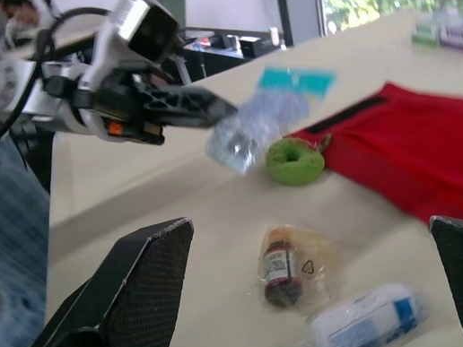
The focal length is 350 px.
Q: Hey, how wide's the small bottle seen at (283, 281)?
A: 2.5cm or so.
